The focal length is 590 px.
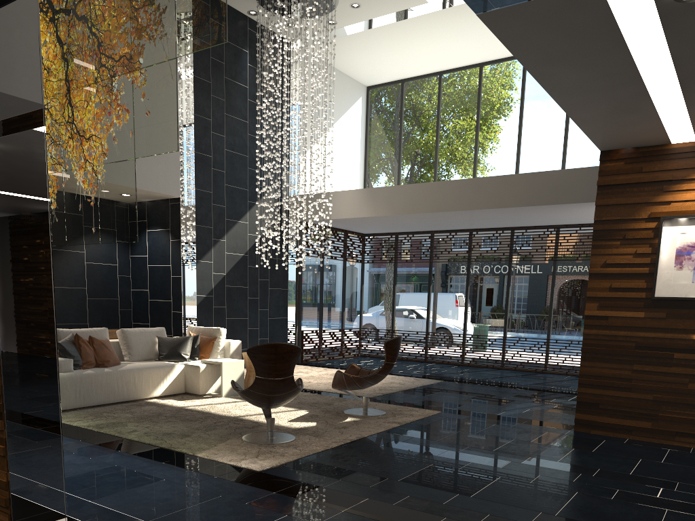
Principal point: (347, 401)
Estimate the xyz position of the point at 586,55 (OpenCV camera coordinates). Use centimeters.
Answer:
(146, -210, 357)

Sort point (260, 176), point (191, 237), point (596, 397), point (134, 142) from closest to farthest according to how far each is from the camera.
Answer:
point (134, 142) < point (596, 397) < point (191, 237) < point (260, 176)

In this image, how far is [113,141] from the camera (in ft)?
13.8

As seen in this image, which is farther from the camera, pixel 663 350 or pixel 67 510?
pixel 663 350

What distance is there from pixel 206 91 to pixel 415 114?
490 cm

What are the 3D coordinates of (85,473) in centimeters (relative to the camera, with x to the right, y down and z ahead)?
(-190, 53, 423)

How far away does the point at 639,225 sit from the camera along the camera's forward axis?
5.61 m

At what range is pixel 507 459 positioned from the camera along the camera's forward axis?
16.3ft

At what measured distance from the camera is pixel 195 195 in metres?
9.34

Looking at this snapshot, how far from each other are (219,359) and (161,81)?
424 cm

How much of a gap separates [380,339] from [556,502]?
982 cm

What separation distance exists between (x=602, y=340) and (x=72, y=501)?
197 inches

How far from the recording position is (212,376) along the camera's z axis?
7.68 m

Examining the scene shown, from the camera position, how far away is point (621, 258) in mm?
5734

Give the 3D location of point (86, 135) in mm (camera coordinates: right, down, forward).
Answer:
(-1947, -1983, 4366)

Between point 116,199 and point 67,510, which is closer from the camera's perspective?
point 67,510

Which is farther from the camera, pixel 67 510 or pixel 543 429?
pixel 543 429

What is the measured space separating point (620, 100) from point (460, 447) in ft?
9.83

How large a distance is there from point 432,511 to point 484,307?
903 cm

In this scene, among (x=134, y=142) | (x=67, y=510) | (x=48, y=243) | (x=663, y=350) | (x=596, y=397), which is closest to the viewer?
(x=48, y=243)

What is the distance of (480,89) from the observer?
1147cm

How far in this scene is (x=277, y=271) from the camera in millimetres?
11159

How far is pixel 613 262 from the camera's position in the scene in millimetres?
5755
